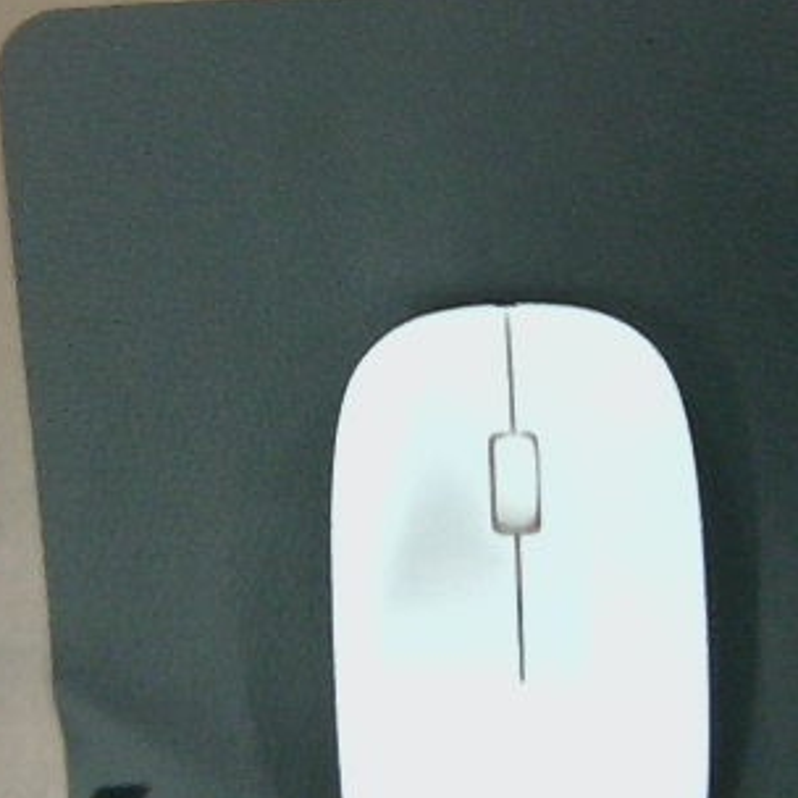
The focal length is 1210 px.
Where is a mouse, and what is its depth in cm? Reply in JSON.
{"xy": [521, 654], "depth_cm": 18.7}
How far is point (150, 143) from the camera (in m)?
0.203
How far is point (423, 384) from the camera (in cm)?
18.8
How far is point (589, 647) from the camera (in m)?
0.187
